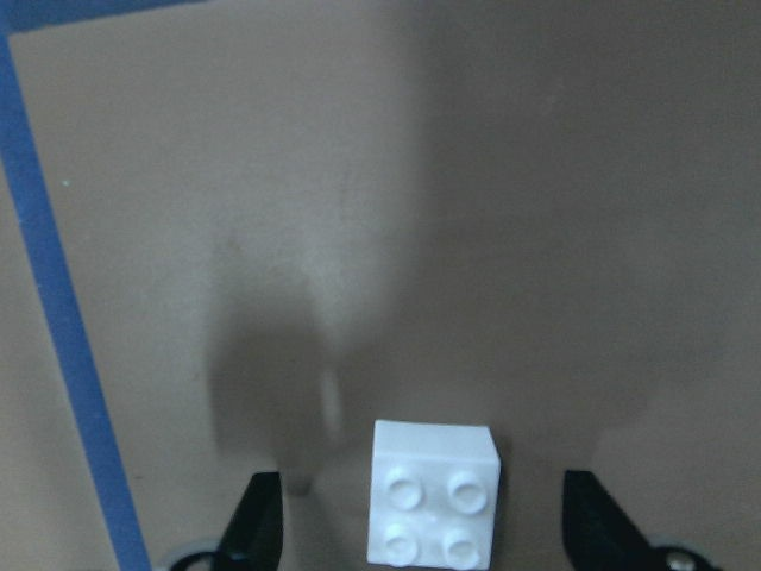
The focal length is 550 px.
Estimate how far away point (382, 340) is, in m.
0.152
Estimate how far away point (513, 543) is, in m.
0.166
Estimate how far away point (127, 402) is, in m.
0.157
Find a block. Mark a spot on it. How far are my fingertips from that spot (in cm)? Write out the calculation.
Where the fingertips would meet: pixel (426, 485), depth ≈ 16.0 cm
Block: pixel (434, 482), depth ≈ 14.5 cm
Ahead = object depth − fingertip depth = 14.5 − 16.0 = -1.5 cm
Right of the fingertips ≈ 0.1 cm
Down from the fingertips ≈ -0.6 cm
Straight-line distance = √(ahead² + right² + down²) = √((-1.5)² + 0.1² + (-0.6)²) = 1.6 cm
